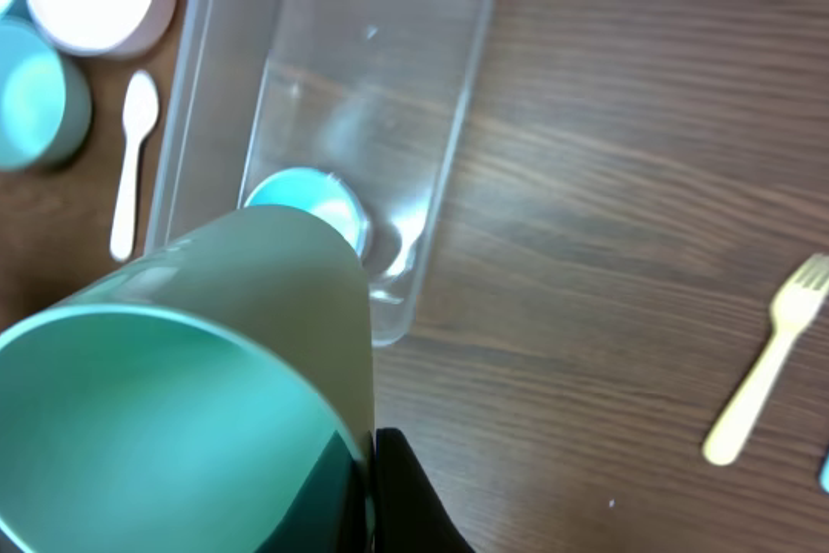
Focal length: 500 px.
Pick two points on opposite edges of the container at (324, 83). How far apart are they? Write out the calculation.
Actual span: about 20.5 cm
Opposite edges: (169, 105), (448, 176)
Apparent span = sqrt((448 - 169)^2 + (176 - 105)^2) = 288 px
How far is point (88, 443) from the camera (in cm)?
10.4
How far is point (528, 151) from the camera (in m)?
0.37
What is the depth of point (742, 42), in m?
0.34
